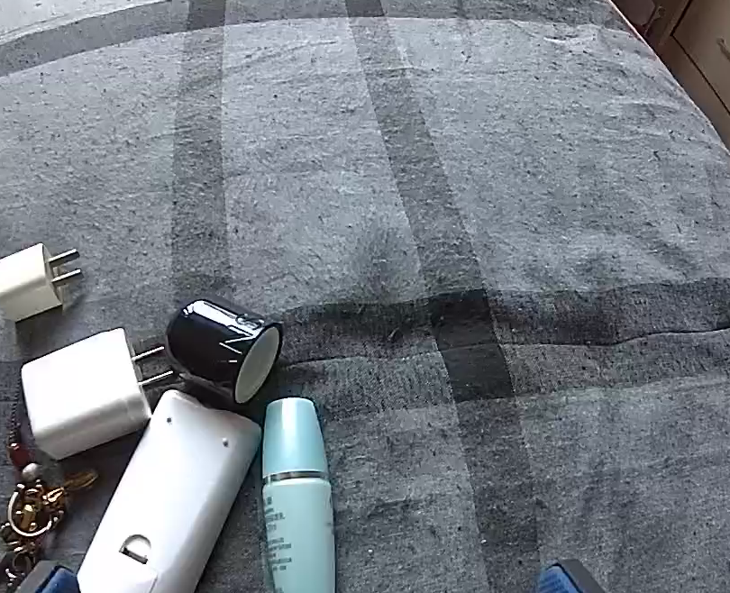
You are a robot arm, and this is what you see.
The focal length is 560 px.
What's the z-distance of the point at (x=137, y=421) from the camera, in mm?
The depth is 208 mm.
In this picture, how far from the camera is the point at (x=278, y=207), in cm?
27.4 cm, roughly.
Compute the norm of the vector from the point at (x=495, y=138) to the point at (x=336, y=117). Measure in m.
Just about 0.093 m.
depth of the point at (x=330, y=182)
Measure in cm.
About 28.8 cm.
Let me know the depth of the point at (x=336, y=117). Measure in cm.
That's 31.6 cm.
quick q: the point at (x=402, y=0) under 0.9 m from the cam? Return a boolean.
true
